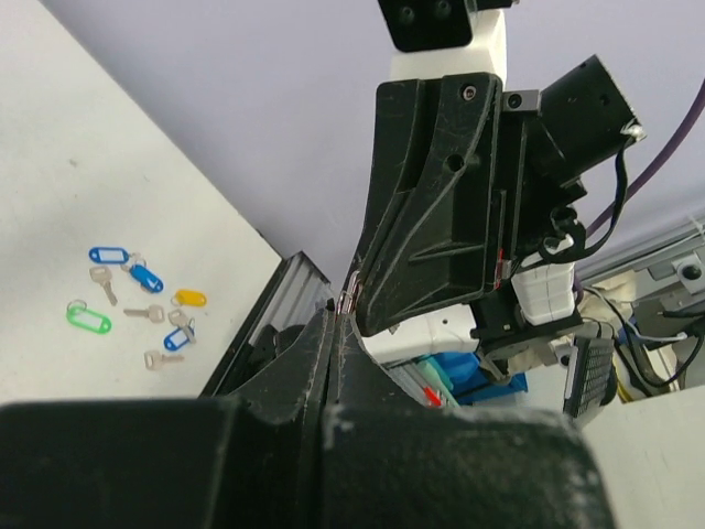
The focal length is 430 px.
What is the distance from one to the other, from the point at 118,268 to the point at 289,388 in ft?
1.782

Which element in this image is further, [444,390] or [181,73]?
[444,390]

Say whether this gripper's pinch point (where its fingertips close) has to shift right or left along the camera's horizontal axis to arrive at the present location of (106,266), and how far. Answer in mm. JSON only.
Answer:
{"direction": "left", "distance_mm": 298}

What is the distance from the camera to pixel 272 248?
0.840 metres

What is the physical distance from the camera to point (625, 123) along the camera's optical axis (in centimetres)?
23.6

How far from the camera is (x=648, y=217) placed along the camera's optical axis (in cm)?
67.4

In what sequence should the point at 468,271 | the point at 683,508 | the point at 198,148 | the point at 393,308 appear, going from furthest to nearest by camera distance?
the point at 683,508
the point at 198,148
the point at 468,271
the point at 393,308

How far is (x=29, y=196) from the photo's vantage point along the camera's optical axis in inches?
19.57

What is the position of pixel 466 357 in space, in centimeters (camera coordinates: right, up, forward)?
(30.6, -23.2, 113.8)

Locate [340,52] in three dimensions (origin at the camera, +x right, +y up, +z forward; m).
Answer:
(-0.014, 0.323, 0.642)

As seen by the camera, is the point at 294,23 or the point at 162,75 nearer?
the point at 294,23

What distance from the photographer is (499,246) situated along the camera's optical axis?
0.206 m

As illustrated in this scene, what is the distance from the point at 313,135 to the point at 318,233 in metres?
0.188

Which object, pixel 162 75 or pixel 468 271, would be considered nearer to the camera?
pixel 468 271

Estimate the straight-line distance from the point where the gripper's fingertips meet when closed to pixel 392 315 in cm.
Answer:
3.1

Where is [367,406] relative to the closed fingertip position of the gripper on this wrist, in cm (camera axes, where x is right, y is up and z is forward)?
(0.8, -0.6, -7.7)

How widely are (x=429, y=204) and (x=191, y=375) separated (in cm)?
48.4

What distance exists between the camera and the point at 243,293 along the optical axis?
703 mm

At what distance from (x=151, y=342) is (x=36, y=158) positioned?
0.264 m

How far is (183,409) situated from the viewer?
3.4 centimetres

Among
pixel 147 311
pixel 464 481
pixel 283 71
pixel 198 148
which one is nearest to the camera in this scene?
pixel 464 481

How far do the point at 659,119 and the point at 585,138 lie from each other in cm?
48.2

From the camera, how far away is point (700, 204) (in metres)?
0.647

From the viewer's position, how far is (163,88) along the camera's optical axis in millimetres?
726

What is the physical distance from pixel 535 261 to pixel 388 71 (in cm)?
44.0

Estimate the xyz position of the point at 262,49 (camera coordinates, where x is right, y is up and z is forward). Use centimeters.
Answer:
(-13.4, 33.8, 66.1)

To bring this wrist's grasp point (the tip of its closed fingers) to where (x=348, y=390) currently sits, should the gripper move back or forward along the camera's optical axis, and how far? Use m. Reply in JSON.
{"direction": "back", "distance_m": 0.069}
